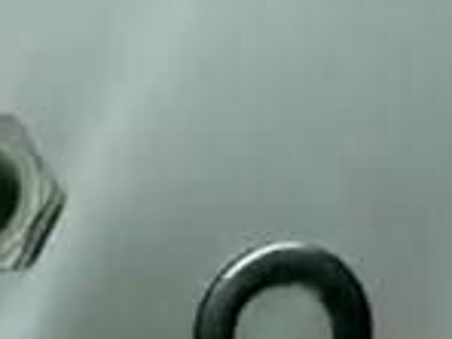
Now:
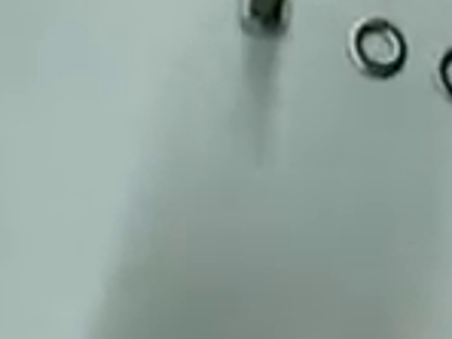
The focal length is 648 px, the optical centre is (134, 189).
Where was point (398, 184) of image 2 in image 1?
out of view
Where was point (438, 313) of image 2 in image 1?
[414, 126]
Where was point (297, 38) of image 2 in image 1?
out of view
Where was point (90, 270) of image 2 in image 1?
out of view
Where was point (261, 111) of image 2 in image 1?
out of view
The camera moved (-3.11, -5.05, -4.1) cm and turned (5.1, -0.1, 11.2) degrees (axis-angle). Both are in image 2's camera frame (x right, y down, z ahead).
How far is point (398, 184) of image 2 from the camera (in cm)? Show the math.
In image 1: out of view, so can't triangulate
Depth ≈ 18.3 cm
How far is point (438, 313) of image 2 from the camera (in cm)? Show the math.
In image 1: (414, 126)
Lens distortion: too large to triangulate
Depth ≈ 17.5 cm
